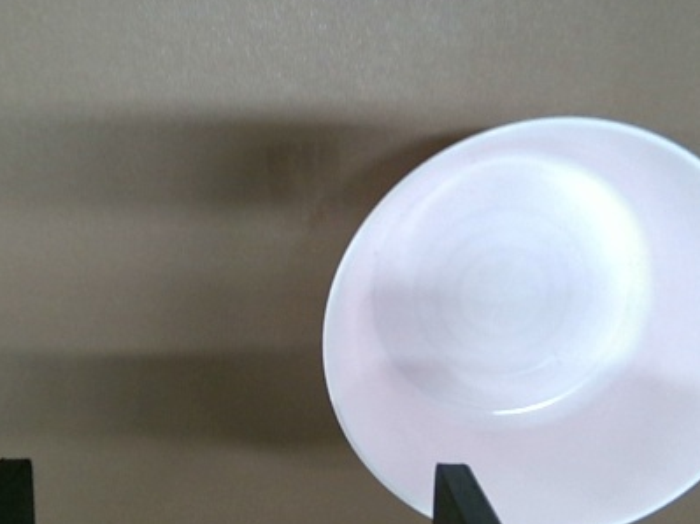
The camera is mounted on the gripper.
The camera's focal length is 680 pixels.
Relative to the claw's center line in the wrist camera, how far up or down is the plain white plastic bowl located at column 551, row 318, in m? Count down as positive.

-0.026

Checking: how far is the plain white plastic bowl from my camera right now, in m?

0.216

What is the lateral distance, with direction, from the gripper tips to the plain white plastic bowl, in m? Positive means left.

-0.097

